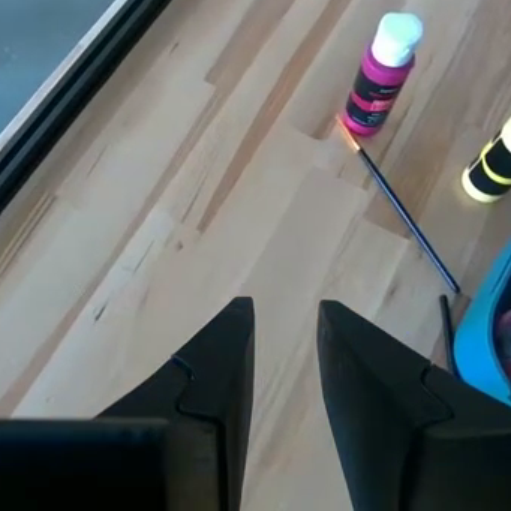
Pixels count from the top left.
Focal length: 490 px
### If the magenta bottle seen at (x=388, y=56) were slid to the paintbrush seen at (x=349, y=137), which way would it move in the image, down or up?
down

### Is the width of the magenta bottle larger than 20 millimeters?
yes

